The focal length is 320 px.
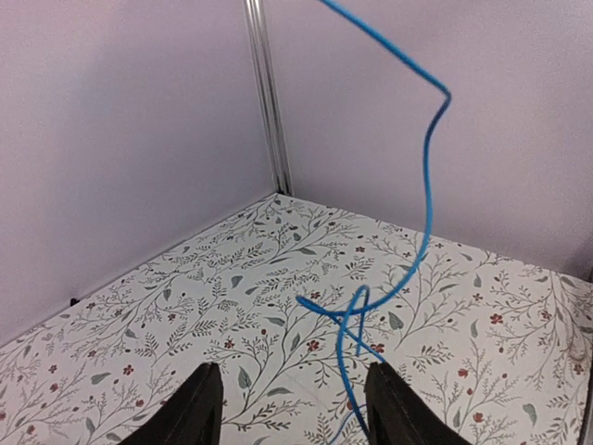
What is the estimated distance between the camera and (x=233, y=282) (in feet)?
1.60

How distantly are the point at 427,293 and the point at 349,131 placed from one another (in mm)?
365

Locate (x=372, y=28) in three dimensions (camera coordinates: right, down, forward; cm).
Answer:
(14.2, -33.9, 48.3)

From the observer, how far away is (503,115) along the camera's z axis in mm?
398

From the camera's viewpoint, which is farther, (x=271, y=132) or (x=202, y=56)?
(x=271, y=132)

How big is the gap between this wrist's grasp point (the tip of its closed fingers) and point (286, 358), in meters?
0.27

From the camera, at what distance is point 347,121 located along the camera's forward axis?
0.62m

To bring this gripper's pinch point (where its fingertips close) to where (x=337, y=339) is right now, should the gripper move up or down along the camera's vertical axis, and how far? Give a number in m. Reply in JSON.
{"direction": "down", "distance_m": 0.094}

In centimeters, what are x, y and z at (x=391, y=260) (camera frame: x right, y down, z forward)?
(15.4, 6.6, 47.7)

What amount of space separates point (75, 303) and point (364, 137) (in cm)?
65.1

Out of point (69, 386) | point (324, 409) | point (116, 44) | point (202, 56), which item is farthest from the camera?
point (202, 56)

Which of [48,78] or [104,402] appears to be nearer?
[104,402]

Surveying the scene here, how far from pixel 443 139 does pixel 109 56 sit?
0.61 metres

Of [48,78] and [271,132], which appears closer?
[48,78]

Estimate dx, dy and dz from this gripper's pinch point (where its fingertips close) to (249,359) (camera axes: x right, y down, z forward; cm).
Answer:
(-5.3, 11.6, 25.5)

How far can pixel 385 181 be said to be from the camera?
2.015ft

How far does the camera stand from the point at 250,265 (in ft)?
1.71

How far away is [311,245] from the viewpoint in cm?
54.9

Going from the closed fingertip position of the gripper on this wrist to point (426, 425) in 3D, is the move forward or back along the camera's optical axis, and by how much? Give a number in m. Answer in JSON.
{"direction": "back", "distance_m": 0.037}

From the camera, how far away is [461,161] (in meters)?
0.48

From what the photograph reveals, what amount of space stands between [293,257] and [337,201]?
252 millimetres

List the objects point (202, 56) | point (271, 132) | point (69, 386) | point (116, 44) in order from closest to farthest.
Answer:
point (69, 386) → point (116, 44) → point (202, 56) → point (271, 132)

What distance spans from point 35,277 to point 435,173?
755 millimetres

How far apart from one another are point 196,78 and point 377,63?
1.183 ft

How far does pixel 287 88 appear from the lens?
2.251ft

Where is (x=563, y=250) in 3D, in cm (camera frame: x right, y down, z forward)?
(45.6, 5.5, 39.6)

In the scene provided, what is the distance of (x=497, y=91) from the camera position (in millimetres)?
388
